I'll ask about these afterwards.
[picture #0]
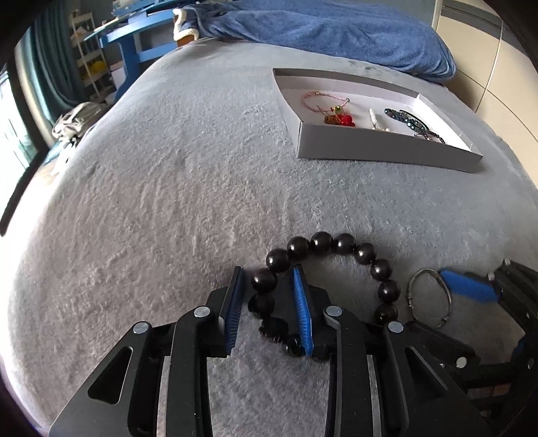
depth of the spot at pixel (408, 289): 10.9 cm
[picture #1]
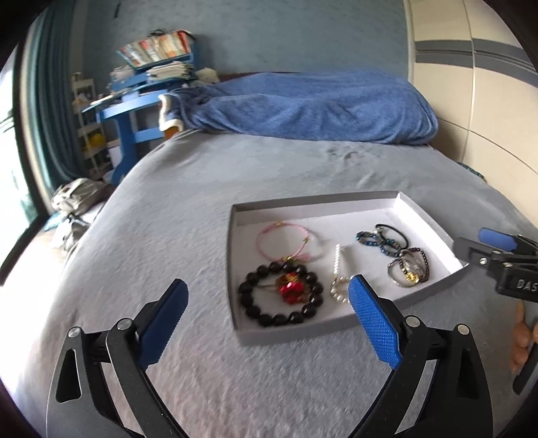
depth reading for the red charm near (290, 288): 20.0 cm
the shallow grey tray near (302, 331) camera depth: 15.0 cm
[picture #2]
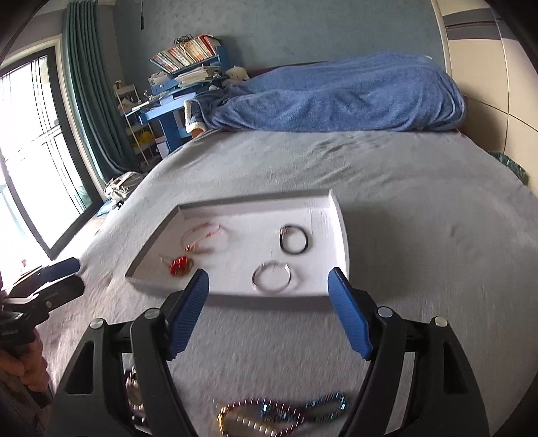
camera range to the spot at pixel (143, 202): 50.5 cm
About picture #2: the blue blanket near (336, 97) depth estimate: 73.8 cm
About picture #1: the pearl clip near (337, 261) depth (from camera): 22.8 cm
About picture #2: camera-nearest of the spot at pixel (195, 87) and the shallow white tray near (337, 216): The shallow white tray near (337, 216)
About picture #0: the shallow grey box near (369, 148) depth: 16.2 cm
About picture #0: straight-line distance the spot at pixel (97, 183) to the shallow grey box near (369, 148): 26.0 cm
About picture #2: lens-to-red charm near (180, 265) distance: 27.8 cm
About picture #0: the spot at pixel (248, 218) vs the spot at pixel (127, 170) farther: The spot at pixel (127, 170)
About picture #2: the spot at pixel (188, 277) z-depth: 27.1 cm
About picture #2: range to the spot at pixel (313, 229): 29.8 cm
